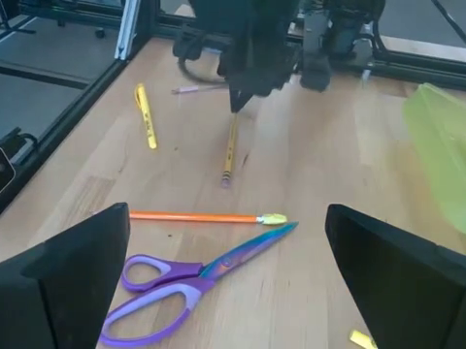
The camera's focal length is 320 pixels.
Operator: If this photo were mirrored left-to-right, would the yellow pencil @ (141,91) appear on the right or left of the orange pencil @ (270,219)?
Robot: right
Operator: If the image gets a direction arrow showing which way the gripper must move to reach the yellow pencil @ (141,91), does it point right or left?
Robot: left
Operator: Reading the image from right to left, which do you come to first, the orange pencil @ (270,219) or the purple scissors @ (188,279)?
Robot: the orange pencil
